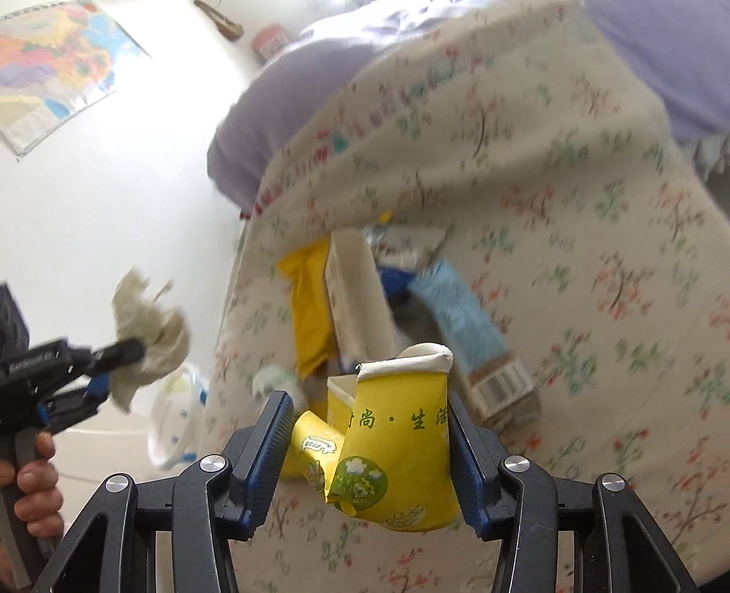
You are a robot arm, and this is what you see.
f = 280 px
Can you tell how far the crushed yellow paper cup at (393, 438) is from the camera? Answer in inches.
about 3.4 in
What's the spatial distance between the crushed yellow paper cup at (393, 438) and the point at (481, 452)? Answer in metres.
about 0.028 m
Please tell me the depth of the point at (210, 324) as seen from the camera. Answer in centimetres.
about 86.2 cm
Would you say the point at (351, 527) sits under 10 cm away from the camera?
no
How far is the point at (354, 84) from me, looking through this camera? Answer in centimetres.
about 26.3 cm
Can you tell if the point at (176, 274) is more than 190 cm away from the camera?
no
